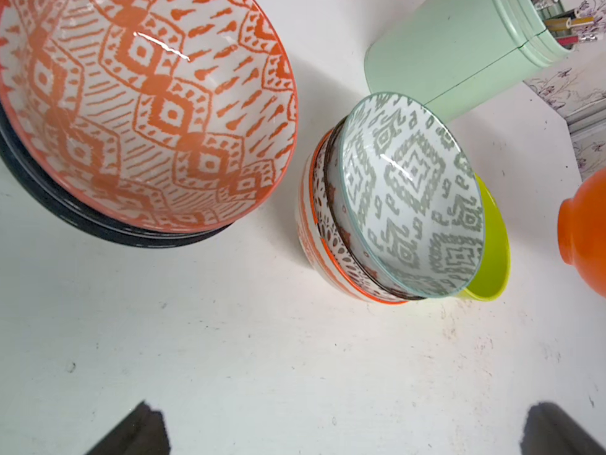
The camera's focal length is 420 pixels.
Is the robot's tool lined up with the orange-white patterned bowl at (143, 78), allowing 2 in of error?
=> No.
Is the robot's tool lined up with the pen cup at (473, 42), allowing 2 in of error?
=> No.
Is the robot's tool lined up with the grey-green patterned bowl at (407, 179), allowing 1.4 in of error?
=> No.
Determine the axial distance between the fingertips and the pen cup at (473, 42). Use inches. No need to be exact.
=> 11 in.
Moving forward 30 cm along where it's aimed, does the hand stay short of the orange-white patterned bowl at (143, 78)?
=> No.
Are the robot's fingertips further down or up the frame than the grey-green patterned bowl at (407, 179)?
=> Down.
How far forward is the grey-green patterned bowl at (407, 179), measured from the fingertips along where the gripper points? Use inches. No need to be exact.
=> 8 in.
